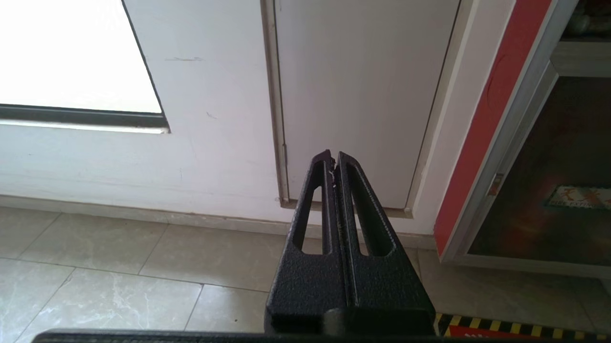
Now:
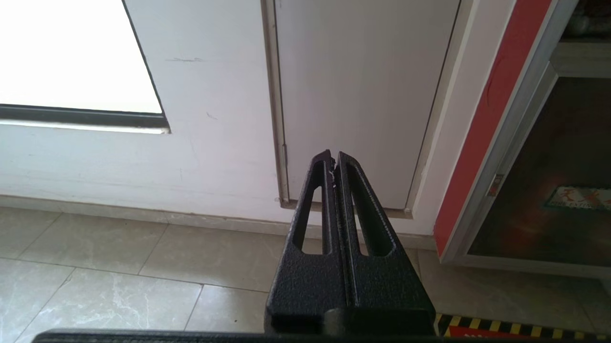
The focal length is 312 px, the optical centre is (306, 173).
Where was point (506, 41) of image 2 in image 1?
[506, 40]
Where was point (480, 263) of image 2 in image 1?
[480, 263]
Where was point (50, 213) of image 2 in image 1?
[50, 213]
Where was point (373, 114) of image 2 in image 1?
[373, 114]
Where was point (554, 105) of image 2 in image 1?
[554, 104]
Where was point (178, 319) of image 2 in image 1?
[178, 318]
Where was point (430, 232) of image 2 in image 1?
[430, 232]
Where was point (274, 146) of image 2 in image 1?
[274, 145]
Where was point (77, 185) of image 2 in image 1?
[77, 184]
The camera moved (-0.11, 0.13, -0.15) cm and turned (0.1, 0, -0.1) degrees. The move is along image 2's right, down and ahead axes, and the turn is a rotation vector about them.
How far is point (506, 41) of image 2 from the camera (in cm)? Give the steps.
Match in image 1: (506, 40)
Lens distortion: small
With the camera's turn undone = (506, 40) rotated by (-0.1, 0, 0.1) degrees = (506, 41)
Disparity in x = 506 - 506 = 0 px, too small to triangulate
Depth ~ 81.0 cm
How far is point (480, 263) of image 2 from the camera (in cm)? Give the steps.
Match in image 1: (480, 263)
Lens distortion: small
With the camera's turn undone = (480, 263) rotated by (-0.1, 0, 0.1) degrees = (480, 264)
Disparity in y = 264 - 263 = 1 px, too small to triangulate
Depth ~ 114.8 cm
